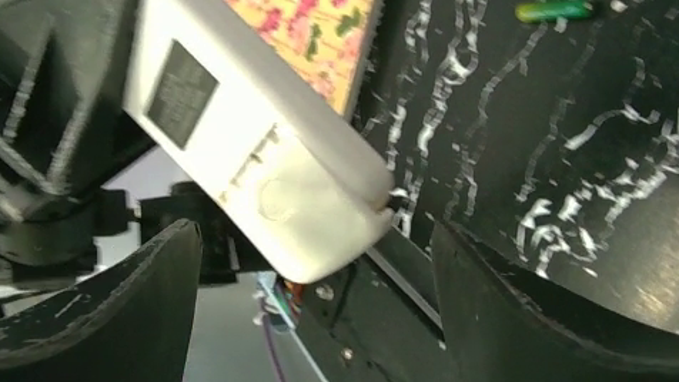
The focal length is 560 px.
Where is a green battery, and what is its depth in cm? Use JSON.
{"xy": [534, 13], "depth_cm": 32.5}
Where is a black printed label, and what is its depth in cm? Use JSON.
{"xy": [184, 89], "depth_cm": 14.9}
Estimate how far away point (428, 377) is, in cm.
39.4
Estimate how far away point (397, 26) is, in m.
0.44
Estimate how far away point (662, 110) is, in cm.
27.1
